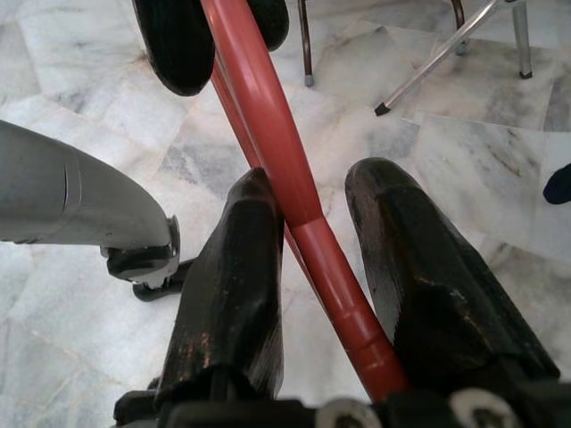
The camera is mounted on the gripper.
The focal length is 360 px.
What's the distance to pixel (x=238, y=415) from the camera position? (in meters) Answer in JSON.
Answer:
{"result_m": 0.056}
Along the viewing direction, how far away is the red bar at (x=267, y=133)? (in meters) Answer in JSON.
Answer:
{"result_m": 0.077}
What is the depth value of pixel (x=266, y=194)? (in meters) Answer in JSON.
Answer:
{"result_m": 0.078}
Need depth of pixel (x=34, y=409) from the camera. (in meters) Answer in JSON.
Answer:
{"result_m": 0.699}
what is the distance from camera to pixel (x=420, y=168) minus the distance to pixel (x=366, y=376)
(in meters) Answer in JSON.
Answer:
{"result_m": 0.823}
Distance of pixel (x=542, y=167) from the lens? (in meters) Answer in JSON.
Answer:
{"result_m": 0.888}
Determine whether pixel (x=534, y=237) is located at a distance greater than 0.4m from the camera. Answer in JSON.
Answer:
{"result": true}
